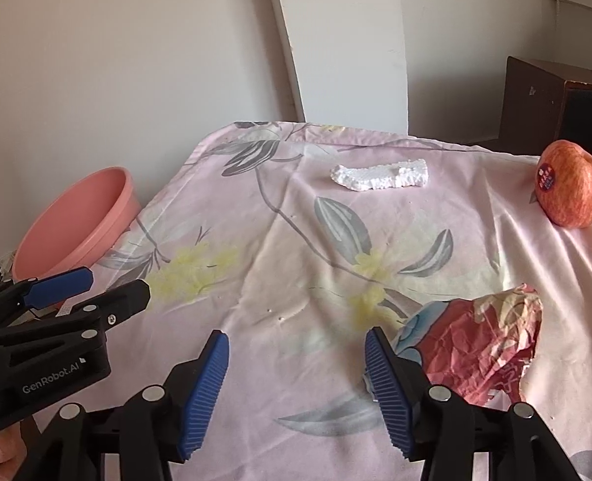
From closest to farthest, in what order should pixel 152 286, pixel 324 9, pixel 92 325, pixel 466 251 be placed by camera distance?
pixel 92 325
pixel 466 251
pixel 152 286
pixel 324 9

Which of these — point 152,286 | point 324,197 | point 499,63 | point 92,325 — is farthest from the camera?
point 499,63

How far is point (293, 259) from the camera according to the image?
0.243m

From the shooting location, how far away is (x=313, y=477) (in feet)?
0.408

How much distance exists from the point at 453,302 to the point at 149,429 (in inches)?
5.83

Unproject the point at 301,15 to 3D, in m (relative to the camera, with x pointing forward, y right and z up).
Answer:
(0.489, 0.011, 0.458)

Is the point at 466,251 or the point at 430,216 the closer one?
the point at 466,251

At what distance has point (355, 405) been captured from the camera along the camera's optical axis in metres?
0.152

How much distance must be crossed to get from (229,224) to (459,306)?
0.219 meters

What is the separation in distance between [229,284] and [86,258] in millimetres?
174

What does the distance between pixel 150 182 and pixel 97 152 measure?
0.587 ft

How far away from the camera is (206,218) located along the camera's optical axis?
30.5cm

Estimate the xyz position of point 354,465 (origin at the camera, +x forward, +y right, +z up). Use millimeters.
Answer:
(126, 31, -118)

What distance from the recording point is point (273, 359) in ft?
0.600

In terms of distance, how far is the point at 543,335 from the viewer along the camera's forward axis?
14.8 centimetres

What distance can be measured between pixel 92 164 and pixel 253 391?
2.592 ft

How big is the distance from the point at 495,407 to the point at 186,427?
0.165 m

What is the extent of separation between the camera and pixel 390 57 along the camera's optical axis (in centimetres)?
58.4

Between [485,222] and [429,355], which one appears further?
[485,222]

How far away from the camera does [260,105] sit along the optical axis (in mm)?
714

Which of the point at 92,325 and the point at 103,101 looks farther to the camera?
the point at 103,101

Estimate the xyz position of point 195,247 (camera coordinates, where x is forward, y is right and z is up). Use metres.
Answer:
(0.274, -0.094, -0.006)

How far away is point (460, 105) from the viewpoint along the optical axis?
0.960 meters
